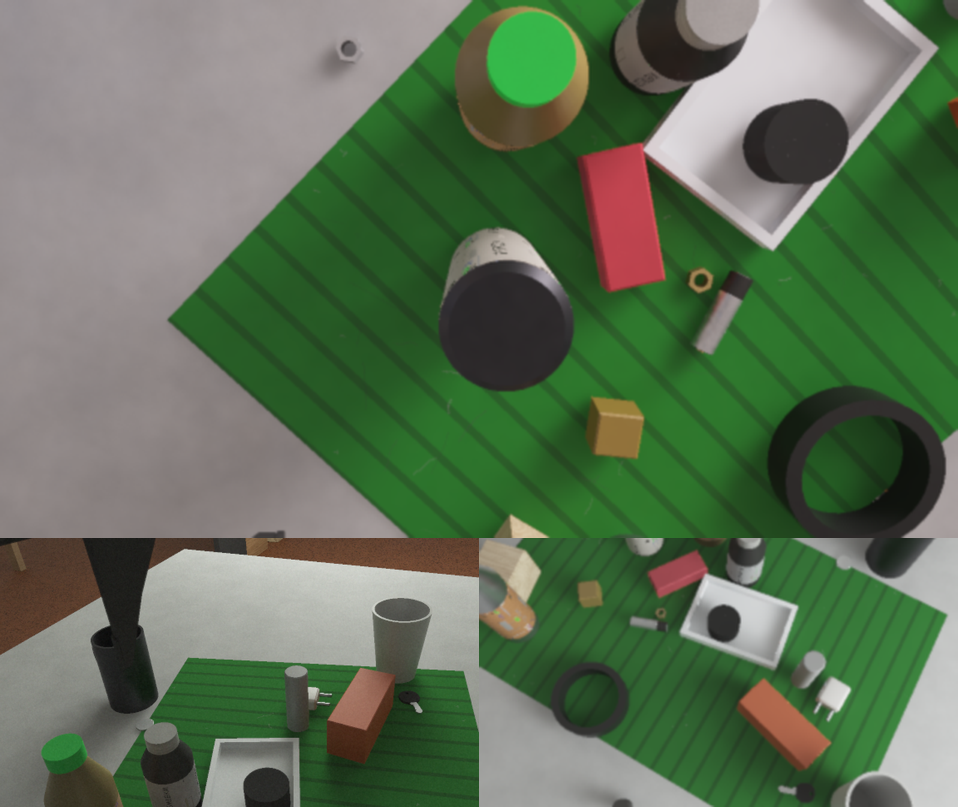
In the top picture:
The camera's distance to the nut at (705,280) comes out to 37 centimeters.
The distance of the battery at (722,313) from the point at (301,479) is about 28 centimeters.
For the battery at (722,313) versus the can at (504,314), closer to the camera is the can.
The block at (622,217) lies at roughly 34 centimeters from the camera.
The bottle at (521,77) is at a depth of 21 centimeters.
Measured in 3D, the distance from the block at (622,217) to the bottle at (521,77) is 15 centimeters.
